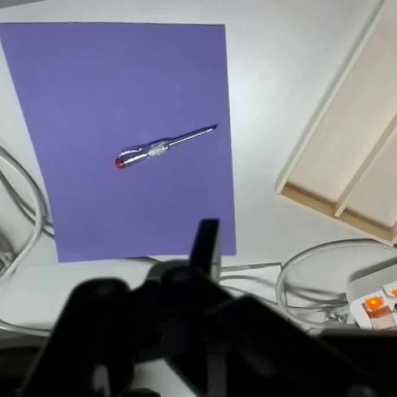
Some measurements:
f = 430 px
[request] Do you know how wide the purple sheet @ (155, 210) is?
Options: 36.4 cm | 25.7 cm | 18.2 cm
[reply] 25.7 cm
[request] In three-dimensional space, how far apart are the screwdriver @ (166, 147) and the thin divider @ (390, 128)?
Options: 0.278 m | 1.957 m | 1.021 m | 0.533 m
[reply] 0.278 m
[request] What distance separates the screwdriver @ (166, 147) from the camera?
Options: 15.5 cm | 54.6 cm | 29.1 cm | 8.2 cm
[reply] 54.6 cm
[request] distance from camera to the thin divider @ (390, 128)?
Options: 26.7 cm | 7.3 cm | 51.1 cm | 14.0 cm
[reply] 51.1 cm
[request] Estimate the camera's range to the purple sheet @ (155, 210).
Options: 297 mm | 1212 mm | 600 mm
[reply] 600 mm
